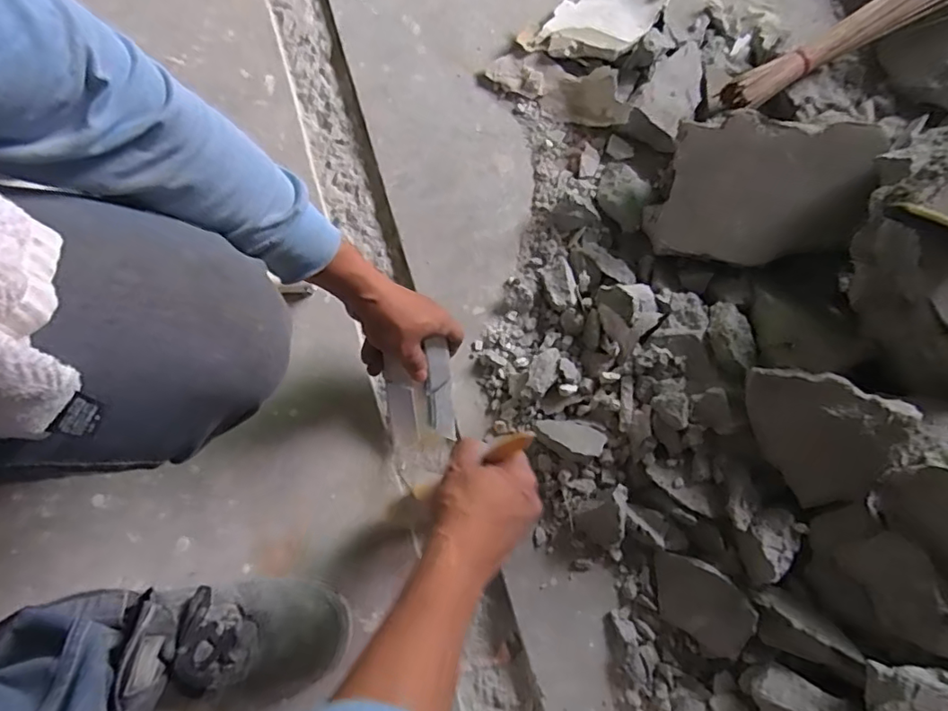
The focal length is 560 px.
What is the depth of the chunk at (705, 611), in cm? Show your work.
Edge pixels: (653, 556), (752, 636)
Actual size ≈ 12.8 cm
Size in pixels = √((752 − 653)² + (636 − 556)²) = 127 px
Depth = focal length × actual size / size in pixels = 560 × 12.8 / 127 = 56.4 cm
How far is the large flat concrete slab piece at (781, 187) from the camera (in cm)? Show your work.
Edge pixels: (672, 159), (877, 182)
Actual size ≈ 23.0 cm
Size in pixels = √((877 − 672)² + (182 − 159)²) = 206 px
Depth = focal length × actual size / size in pixels = 560 × 23.0 / 206 = 62.5 cm
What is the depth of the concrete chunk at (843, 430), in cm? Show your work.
Edge pixels: (747, 415), (921, 415)
Actual size ≈ 17.1 cm
Size in pixels = 921 − 747 = 174 px
Depth = focal length × actual size / size in pixels = 560 × 17.1 / 174 = 55.0 cm
